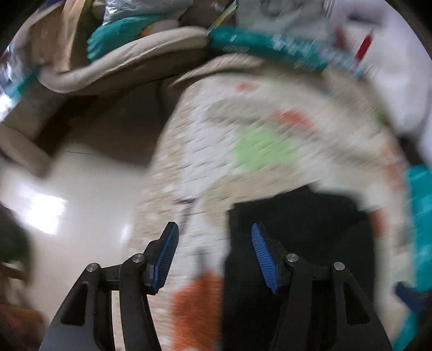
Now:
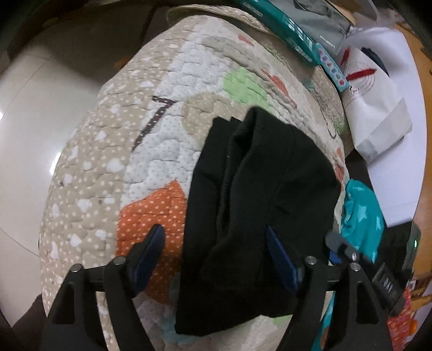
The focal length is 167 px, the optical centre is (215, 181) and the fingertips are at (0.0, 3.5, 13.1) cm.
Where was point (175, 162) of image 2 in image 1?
[206, 254]
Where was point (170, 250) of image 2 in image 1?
[212, 316]
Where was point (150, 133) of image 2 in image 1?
[183, 234]
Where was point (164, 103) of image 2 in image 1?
[188, 203]
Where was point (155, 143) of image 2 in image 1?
[189, 242]
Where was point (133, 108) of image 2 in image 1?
[165, 215]
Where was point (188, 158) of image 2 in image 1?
[216, 248]
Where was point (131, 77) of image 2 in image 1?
[155, 182]
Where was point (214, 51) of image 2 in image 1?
[219, 123]
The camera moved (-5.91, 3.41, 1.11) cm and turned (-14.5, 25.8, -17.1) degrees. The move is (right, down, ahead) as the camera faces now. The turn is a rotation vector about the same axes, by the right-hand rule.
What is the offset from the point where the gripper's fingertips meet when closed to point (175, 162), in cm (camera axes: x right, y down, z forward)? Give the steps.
Match in image 1: (206, 254)
Lens distortion: small
Corrected for the turn = (206, 254) rotated by (14.5, -25.8, 17.1) degrees = (110, 197)
Parallax in x = 110 - 175 = -65 px
Pixels from centre = 110 - 215 = -105 px
Depth = (focal length * move right - pixels from centre * move ahead) / parallax = (167 * (-5.91) - (-105) * 1.11) / (-65) = (-986.97 - (-116.55)) / (-65) = -870.42 / (-65) = 13.4 cm
Right of the camera = (x - centre x) * depth / focal length = (175 - 215) * 13.4 / 167 = -3.2 cm
Down from the camera = (y - centre y) * depth / focal length = (162 - 181) * 13.4 / 167 = -1.5 cm
From the fingertips = (right, down, depth) - fingertips = (-3.2, -1.5, 13.4) - (0.0, 3.5, 13.1) = (-3.2, -5.0, 0.3) cm
Between the fingers? no
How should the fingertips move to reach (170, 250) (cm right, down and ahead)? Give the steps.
Match in image 1: (212, 316)
Lens distortion: too large to triangulate
Depth: about 11.5 cm
Right of the camera: about -3.4 cm
Down from the camera: about 5.2 cm
From the fingertips = (right, down, depth) - fingertips = (-3.4, 5.2, 11.5) - (0.0, 3.5, 13.1) = (-3.4, 1.7, -1.6) cm
Between the fingers? maybe
